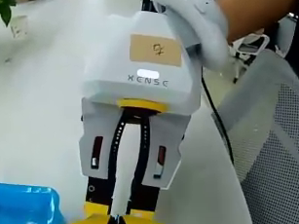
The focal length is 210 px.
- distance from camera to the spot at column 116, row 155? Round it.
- Roughly 0.16 m.
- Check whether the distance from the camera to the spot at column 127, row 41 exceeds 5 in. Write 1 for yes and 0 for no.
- 0
